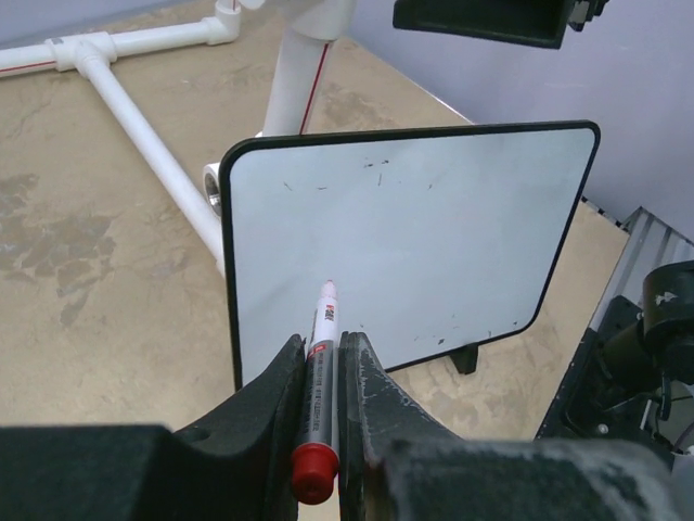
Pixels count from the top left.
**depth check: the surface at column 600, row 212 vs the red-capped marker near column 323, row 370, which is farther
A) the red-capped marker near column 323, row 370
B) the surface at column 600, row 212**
B) the surface at column 600, row 212

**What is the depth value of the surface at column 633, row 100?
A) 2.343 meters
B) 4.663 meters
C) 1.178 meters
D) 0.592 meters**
D) 0.592 meters

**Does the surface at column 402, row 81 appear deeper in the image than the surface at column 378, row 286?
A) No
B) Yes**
B) Yes

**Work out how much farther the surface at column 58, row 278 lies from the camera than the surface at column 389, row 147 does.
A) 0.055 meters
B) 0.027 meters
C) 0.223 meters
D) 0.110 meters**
D) 0.110 meters

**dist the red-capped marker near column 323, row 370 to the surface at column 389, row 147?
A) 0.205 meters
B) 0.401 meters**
A) 0.205 meters

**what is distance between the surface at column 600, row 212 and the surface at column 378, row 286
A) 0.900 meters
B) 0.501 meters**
B) 0.501 meters

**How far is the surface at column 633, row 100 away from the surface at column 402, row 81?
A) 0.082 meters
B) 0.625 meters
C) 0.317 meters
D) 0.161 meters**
C) 0.317 meters

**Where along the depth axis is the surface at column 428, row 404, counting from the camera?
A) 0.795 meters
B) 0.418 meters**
B) 0.418 meters

